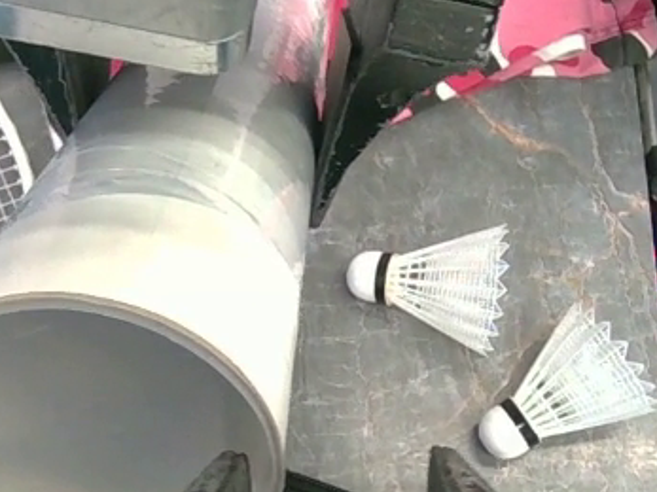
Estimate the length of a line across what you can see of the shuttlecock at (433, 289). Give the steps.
Physical size ≈ 7.9 cm
Opposite edges: (349, 289), (502, 289)
Size in the image = 502 − 349 = 153 px
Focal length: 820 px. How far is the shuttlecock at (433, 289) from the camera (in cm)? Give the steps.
Depth = focal length × physical size ÷ size in the image = 820 × 7.9 ÷ 153 = 42.3 cm
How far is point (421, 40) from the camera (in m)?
0.165
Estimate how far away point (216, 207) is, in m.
0.157
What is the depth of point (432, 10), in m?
0.160
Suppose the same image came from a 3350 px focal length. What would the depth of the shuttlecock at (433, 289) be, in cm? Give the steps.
Depth = focal length × physical size ÷ size in the image = 3350 × 7.9 ÷ 153 = 173.0 cm
